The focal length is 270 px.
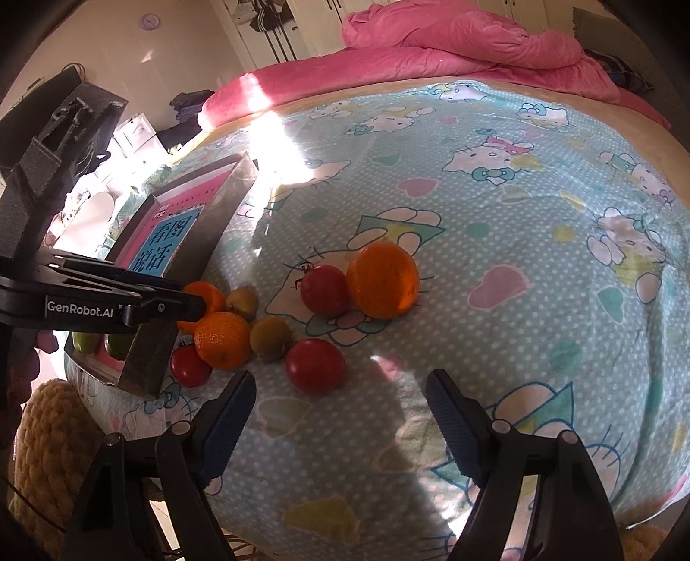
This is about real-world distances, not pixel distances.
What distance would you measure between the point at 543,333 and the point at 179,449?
15.8 cm

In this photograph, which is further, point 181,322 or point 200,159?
point 200,159

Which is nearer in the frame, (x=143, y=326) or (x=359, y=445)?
(x=359, y=445)

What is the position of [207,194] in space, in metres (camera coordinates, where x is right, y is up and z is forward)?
(-0.185, 0.148, 0.307)

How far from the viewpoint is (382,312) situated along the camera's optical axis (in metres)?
0.14

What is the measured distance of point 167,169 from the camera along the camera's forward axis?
50.1 centimetres

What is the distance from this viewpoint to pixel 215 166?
0.31 meters

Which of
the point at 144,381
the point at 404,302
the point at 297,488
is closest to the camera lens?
the point at 297,488

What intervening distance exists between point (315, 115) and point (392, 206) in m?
0.35

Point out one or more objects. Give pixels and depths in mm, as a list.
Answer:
- tray wall (207, 242): 233 mm

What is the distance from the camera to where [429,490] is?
0.287 ft

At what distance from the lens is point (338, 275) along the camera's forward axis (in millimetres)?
154

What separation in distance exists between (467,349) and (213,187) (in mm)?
355

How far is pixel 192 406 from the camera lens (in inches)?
5.93

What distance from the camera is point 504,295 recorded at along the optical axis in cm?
12.6

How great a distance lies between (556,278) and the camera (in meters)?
0.12

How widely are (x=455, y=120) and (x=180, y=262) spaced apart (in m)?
0.36

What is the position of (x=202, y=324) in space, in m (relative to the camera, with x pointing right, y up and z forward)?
(-0.091, -0.014, 0.155)
